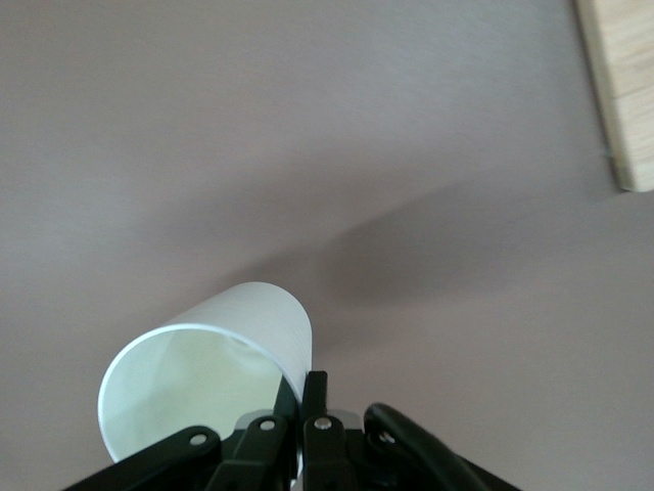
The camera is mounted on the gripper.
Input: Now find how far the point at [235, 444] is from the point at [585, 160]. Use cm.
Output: They're about 24.0 cm apart.
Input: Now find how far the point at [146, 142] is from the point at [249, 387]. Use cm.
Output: They're about 16.9 cm apart.
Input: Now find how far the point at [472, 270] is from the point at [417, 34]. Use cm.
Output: They're about 14.7 cm apart.
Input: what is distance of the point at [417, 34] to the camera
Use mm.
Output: Looks like 222 mm.
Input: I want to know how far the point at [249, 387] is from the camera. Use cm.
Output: Roughly 20.3 cm from the viewpoint.
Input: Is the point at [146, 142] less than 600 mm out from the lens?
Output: yes
